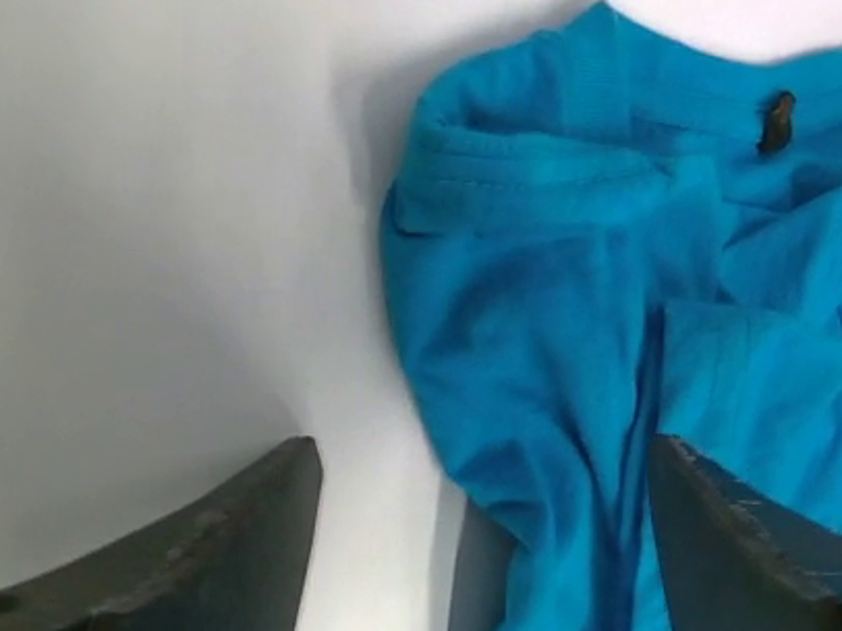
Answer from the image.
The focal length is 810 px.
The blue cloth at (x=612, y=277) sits 5.8 cm from the gripper's fingertips.
